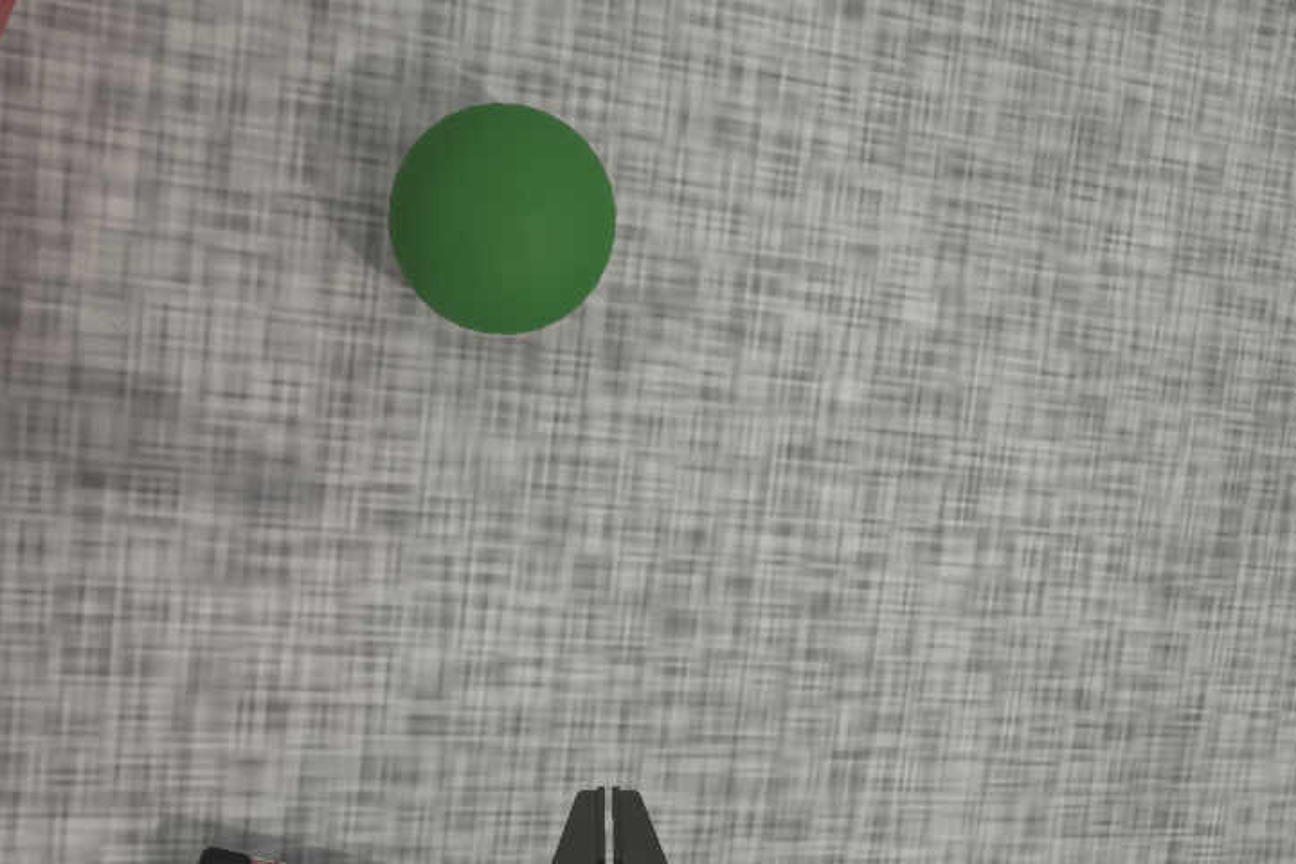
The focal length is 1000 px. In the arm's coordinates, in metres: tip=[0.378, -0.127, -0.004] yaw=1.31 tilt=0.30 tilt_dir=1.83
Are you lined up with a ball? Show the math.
Ball: pixel (501, 218)
Going straight down, the gripper lands at: (514, 648)
Offset right in the image ≈ -0.007 m
Offset up in the image ≈ 0.082 m
Image right, in the arm's axes = (cos(yaw), sin(yaw)) = (cos(1.31), sin(1.31)) = (0.258, 0.966)
Image up, in the arm's axes = (-sin(yaw), cos(yaw)) = (-0.966, 0.258)
Move = offset right * image right + offset up * image up = -0.007 * (0.258, 0.966) + 0.082 * (-0.966, 0.258) = (-0.081, 0.014) m
Target = tip + move = (0.378, -0.127) + (-0.081, 0.014) = (0.297, -0.113) m
Length of the move = sqrt((-0.081)^2 + 0.014^2) = 0.082 m
Lined up (within 0.02 m)? 0.082 >= 0.02, so no
